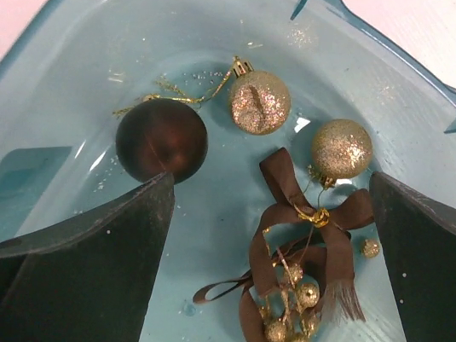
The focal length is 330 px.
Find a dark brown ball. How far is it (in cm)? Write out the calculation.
Position in the image: (162, 136)
Opposite edges: (116, 141), (207, 141)
Apparent size = 207 - 116 = 91 px
Real size: about 4.5 cm
Depth = focal length * real size / apparent size = 330 * 4.5 / 91 = 16.3 cm
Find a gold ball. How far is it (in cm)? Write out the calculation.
Position in the image: (342, 143)
Opposite edges: (312, 149), (372, 149)
Apparent size = 372 - 312 = 60 px
Real size: about 3.6 cm
Depth = focal length * real size / apparent size = 330 * 3.6 / 60 = 19.8 cm
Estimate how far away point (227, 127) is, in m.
0.212
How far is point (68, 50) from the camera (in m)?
0.122
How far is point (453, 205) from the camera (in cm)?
19.6
